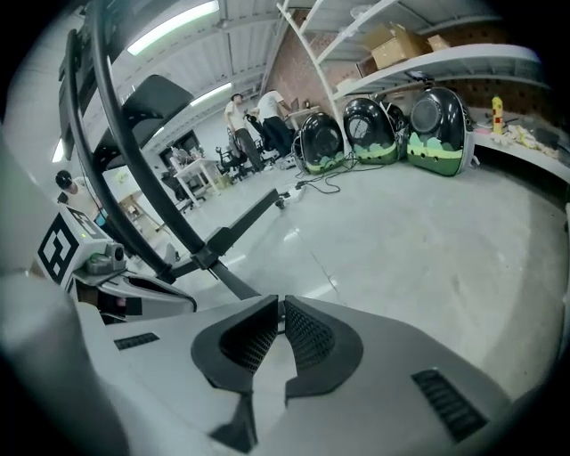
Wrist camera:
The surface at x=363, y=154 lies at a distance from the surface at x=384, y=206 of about 0.503 m.
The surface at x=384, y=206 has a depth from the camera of 0.403 m.
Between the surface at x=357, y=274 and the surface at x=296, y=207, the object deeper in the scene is the surface at x=296, y=207.
